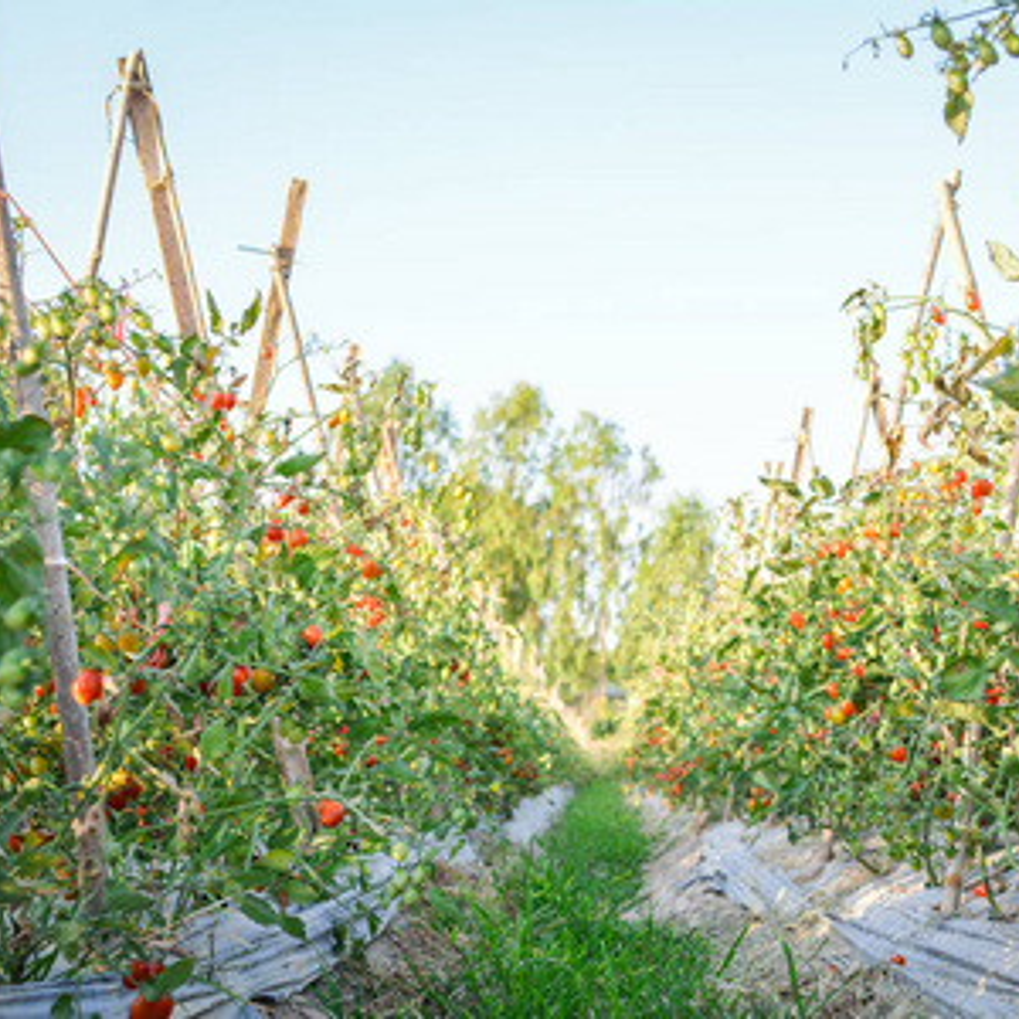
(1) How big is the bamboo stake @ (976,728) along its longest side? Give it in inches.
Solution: 59.8 in
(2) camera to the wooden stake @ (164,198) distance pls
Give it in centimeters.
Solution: 287.6 cm
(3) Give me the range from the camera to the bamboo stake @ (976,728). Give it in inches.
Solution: 109.7 in
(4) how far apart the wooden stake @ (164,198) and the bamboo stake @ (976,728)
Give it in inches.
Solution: 78.9 in
